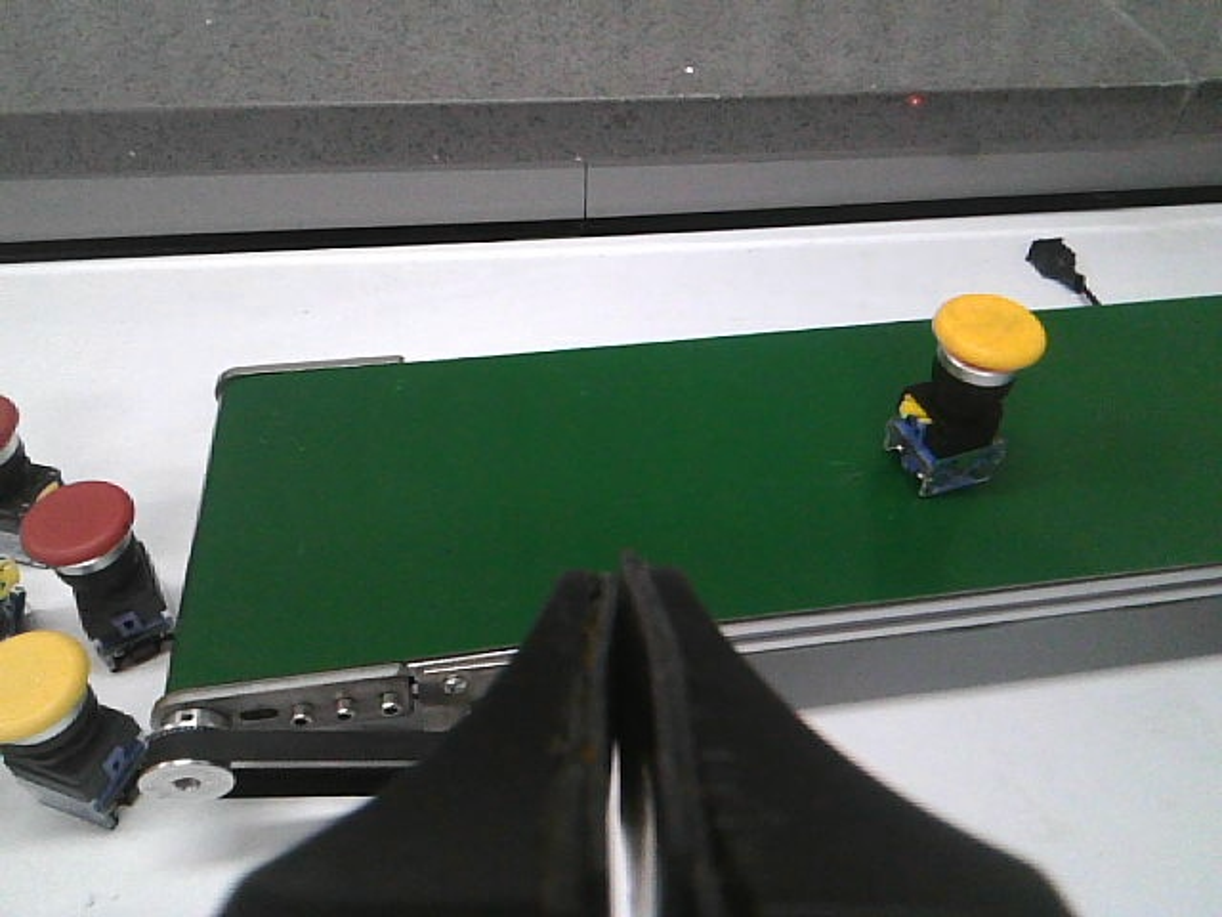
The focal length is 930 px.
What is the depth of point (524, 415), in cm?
39.7
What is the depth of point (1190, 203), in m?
0.660
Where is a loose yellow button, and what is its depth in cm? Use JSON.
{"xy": [48, 717], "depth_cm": 29.2}
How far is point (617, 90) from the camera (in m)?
0.540
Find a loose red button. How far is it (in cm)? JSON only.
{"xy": [92, 554], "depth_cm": 33.7}
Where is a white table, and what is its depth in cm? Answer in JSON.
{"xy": [478, 287], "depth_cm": 56.5}
